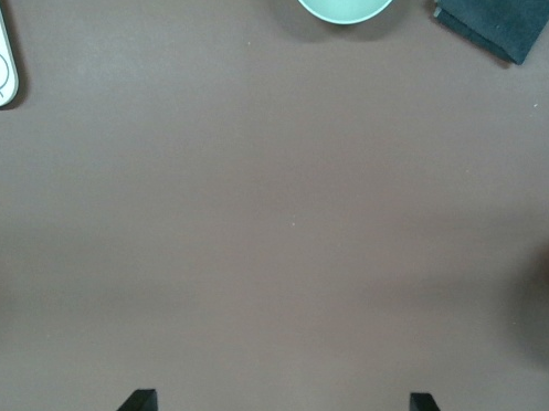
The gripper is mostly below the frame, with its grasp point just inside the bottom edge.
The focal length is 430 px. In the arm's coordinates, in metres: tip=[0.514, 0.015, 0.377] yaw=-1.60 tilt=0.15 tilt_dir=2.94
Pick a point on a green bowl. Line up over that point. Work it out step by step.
Green bowl: at (336, 1)
Where the gripper would land: (311, 214)
Error right in the image ≈ 0.029 m
Error up in the image ≈ 0.234 m
Image right, in the arm's axes = (cos(yaw), sin(yaw)) = (cos(-1.60), sin(-1.60)) = (-0.029, -1.000)
Image up, in the arm's axes = (-sin(yaw), cos(yaw)) = (1.000, -0.029)
Move = error right × image right + error up × image up = 0.029 × (-0.029, -1.000) + 0.234 × (1.000, -0.029) = (0.233, -0.036) m
Goal = tip + move = (0.514, 0.015) + (0.233, -0.036) = (0.747, -0.021) m
Distance to move = √(0.233² + (-0.036)²) = 0.236 m
Lined up before the move (within 0.02 m)? 0.236 ≥ 0.02, so no
